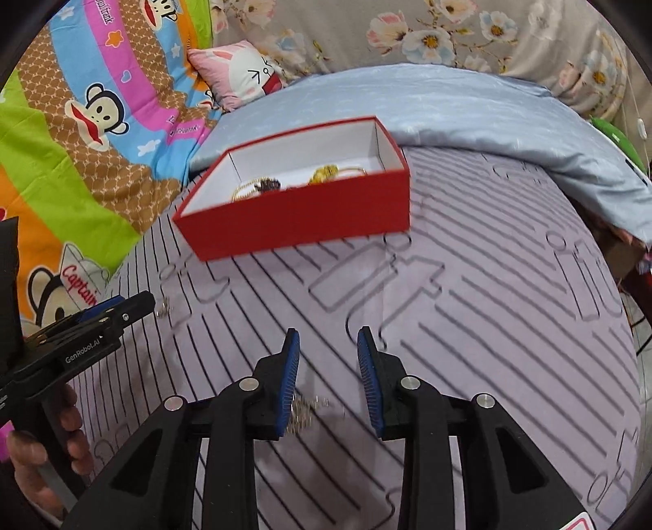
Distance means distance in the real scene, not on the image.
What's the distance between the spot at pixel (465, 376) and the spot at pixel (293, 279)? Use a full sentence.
The distance of the spot at pixel (465, 376) from the spot at pixel (293, 279) is about 156 mm.
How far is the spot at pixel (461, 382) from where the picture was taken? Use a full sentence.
The camera is separated from the spot at pixel (461, 382) by 134 mm.
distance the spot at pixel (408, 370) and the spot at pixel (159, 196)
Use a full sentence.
distance from the spot at pixel (408, 370) to the spot at pixel (159, 196) is roughly 557 mm
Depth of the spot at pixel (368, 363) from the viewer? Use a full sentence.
The spot at pixel (368, 363) appears at a camera distance of 93 mm.
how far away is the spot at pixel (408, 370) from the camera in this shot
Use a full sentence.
From where the picture was taken, the spot at pixel (408, 370) is about 149 mm away.
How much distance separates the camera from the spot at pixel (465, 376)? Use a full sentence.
The range from the camera to the spot at pixel (465, 376) is 135 mm.
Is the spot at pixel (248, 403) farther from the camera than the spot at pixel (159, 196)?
No
